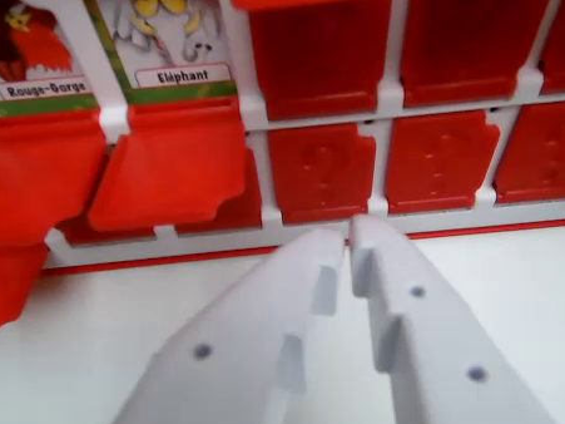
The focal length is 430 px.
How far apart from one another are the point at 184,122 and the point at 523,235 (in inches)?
4.58

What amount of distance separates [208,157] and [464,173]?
2.76 inches

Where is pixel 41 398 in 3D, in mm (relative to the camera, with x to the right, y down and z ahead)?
(-80, 62, 153)

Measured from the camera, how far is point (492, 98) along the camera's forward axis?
9.7cm

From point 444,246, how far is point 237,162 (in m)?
0.089

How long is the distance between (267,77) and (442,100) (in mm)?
40

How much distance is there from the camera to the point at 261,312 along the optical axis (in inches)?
2.73

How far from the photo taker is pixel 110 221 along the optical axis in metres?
0.077

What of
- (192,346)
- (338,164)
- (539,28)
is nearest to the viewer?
(192,346)

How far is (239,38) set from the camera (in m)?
0.086

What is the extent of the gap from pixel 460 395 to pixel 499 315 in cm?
10.5

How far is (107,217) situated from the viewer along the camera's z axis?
7.7cm

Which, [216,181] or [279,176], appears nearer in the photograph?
[216,181]

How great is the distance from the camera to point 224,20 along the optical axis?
0.274ft

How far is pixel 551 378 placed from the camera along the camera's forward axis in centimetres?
14.5

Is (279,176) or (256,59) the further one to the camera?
(279,176)

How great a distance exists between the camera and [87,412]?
0.501ft

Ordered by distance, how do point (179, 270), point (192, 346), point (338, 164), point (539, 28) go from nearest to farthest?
point (192, 346), point (539, 28), point (338, 164), point (179, 270)

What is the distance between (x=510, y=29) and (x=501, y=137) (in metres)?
0.033

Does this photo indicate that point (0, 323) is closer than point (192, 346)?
No

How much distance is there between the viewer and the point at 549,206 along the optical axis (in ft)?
0.419

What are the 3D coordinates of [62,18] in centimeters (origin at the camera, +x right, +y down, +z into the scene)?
(-4.1, -3.7, 8.2)

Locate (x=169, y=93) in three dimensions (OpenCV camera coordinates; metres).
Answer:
(-0.026, -0.028, 0.101)
